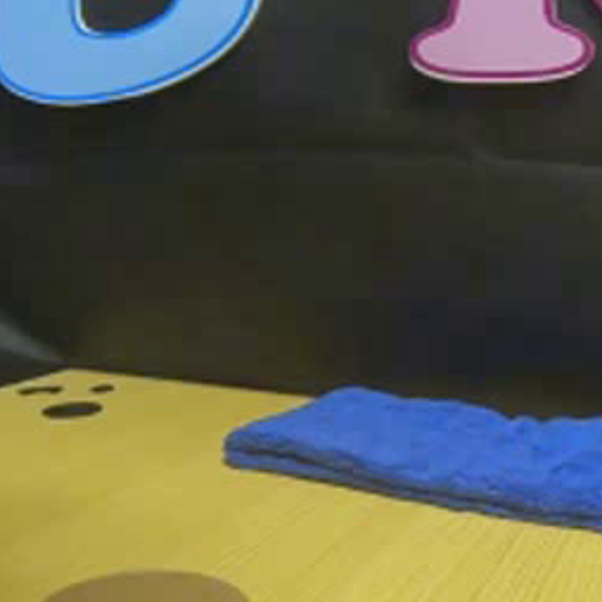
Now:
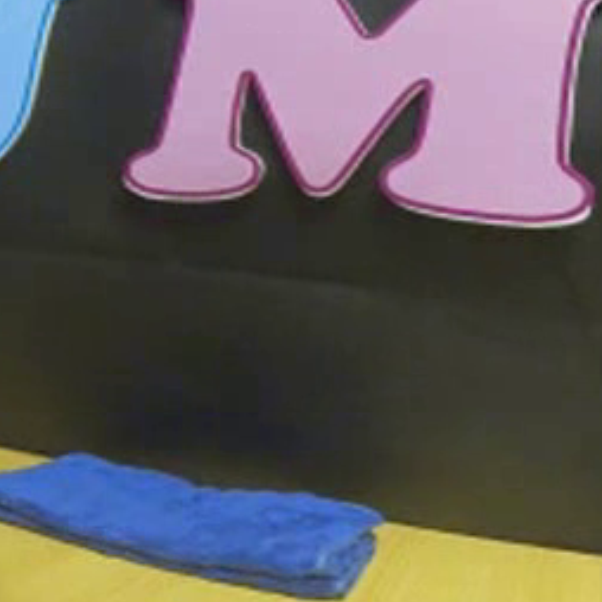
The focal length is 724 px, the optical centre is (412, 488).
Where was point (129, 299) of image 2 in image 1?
[429, 198]
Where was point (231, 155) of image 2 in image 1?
[550, 32]
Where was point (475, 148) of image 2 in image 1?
out of view
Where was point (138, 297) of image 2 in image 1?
[442, 195]
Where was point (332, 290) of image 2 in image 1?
out of view
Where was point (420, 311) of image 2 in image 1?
out of view
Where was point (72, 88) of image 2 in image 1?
out of view
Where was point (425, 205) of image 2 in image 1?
out of view
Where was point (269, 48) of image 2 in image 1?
out of view
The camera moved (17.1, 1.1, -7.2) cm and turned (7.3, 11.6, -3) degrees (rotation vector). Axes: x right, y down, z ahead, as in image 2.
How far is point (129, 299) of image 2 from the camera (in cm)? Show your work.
In image 1: (429, 198)
Lens distortion: too large to triangulate
Depth ≈ 57.6 cm
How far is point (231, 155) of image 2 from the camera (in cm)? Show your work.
In image 1: (550, 32)
Lens distortion: too large to triangulate
Depth ≈ 50.3 cm
